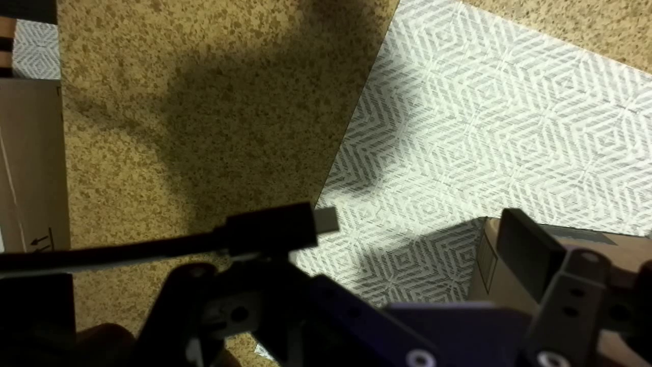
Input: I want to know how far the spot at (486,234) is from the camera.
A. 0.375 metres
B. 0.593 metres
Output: A.
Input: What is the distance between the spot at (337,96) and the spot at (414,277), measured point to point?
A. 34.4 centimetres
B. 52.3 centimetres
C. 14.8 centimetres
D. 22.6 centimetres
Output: D.
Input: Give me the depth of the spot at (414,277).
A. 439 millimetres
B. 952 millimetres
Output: A.
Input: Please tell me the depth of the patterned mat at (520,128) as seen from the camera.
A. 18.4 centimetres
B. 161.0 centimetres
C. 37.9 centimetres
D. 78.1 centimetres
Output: C.
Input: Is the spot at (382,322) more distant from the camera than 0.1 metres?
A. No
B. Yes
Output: A.
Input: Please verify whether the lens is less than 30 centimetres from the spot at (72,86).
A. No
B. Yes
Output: A.
